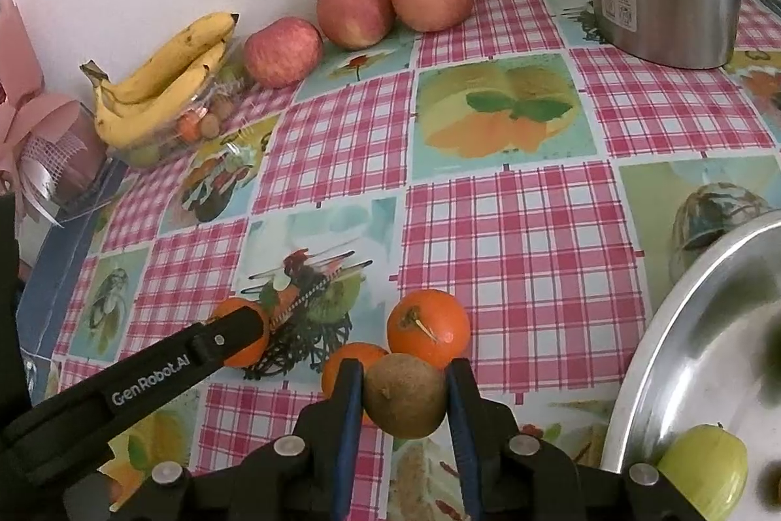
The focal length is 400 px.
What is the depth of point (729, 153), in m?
0.171
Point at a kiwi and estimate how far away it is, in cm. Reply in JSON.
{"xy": [403, 391], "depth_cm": 10.8}
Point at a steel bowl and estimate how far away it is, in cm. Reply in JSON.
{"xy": [708, 359], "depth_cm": 13.4}
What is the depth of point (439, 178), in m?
0.237
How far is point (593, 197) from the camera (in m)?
0.195
